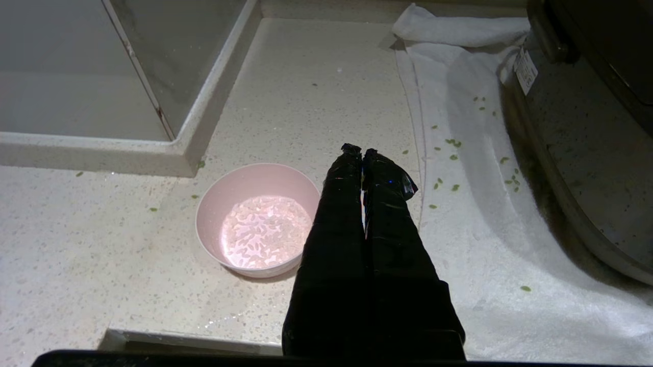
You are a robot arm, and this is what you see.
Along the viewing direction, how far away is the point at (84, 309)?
The depth is 30 centimeters.
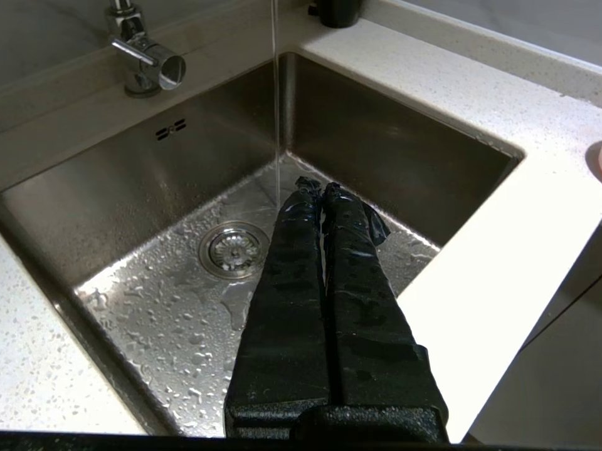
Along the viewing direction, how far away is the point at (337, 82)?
The depth is 65 centimeters.
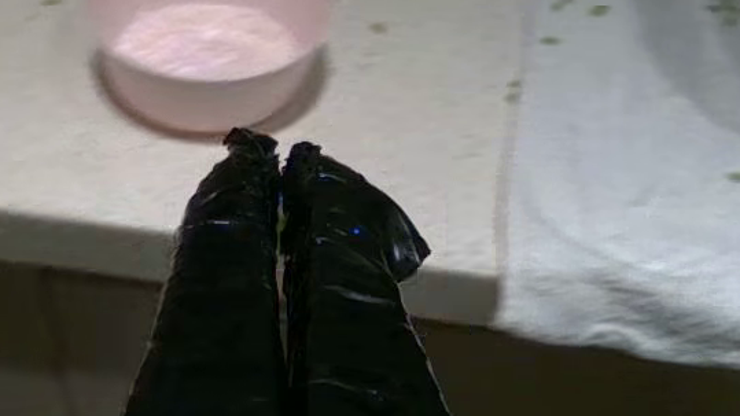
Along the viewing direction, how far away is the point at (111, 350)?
The depth is 50 centimeters.
